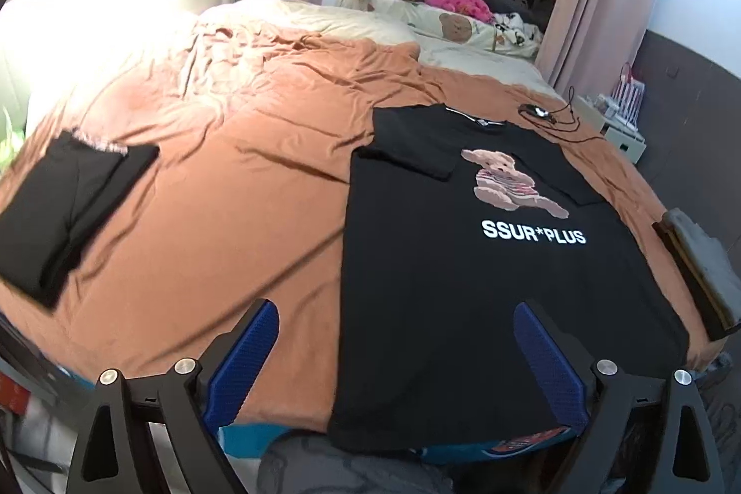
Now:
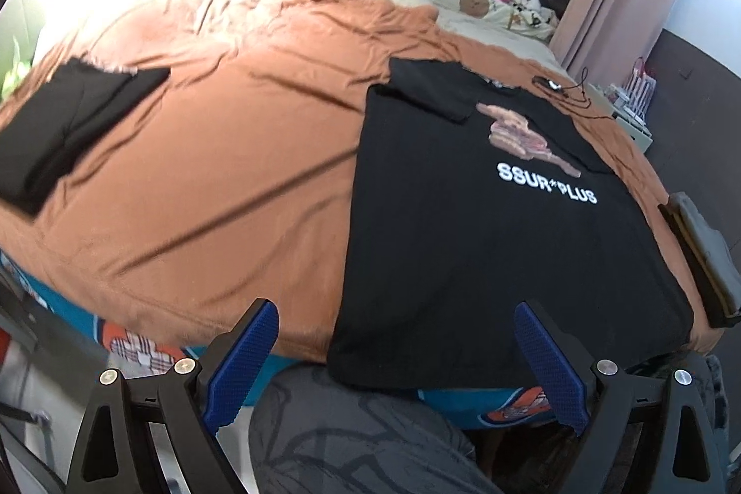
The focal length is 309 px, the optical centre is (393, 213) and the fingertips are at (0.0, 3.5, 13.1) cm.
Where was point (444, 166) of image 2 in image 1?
[428, 234]
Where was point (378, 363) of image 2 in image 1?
[372, 434]
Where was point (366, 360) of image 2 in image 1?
[362, 433]
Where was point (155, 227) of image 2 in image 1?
[167, 325]
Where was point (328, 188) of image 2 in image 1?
[319, 276]
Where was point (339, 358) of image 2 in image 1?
[337, 432]
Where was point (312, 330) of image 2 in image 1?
[313, 412]
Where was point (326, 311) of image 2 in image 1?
[324, 396]
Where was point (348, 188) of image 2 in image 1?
[336, 274]
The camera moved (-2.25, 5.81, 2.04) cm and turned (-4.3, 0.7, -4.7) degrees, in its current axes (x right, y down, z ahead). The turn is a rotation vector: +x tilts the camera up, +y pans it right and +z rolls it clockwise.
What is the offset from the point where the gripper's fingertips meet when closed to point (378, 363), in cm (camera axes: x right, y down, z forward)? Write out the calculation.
In image 1: (372, 434)
Lens distortion: too large to triangulate
Estimated depth ≈ 19.5 cm
Right of the camera ≈ -1.0 cm
Down from the camera ≈ 10.3 cm
From the fingertips = (right, down, depth) − fingertips = (-1.0, 10.3, 19.5) − (0.0, 3.5, 13.1) = (-1.0, 6.8, 6.4) cm
Between the fingers? no
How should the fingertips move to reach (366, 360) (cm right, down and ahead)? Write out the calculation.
In image 1: (362, 433)
Lens distortion: too large to triangulate
Estimated depth ≈ 19.3 cm
Right of the camera ≈ -1.8 cm
Down from the camera ≈ 10.0 cm
From the fingertips = (right, down, depth) − fingertips = (-1.8, 10.0, 19.3) − (0.0, 3.5, 13.1) = (-1.8, 6.5, 6.2) cm
Between the fingers? no
